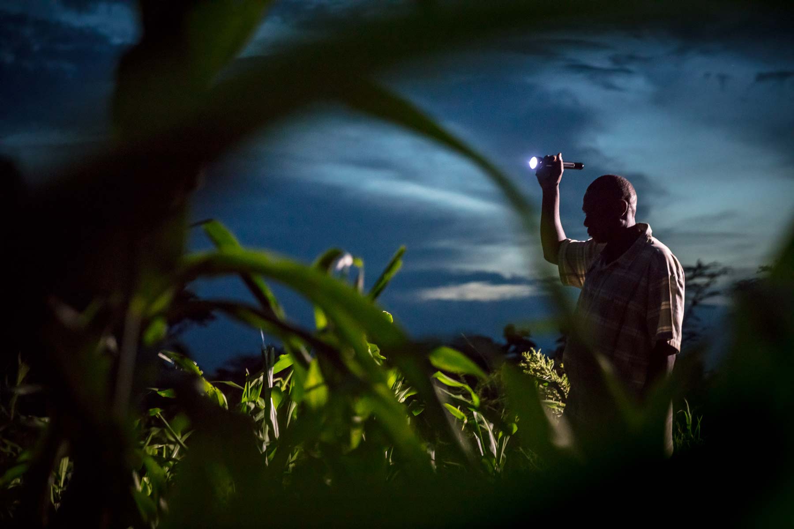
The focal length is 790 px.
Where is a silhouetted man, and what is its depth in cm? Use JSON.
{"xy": [612, 298], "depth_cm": 274.1}
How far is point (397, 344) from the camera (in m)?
0.95
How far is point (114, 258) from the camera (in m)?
0.92
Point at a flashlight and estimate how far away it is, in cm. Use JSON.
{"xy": [564, 164], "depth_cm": 310.3}
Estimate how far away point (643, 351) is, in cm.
269.8
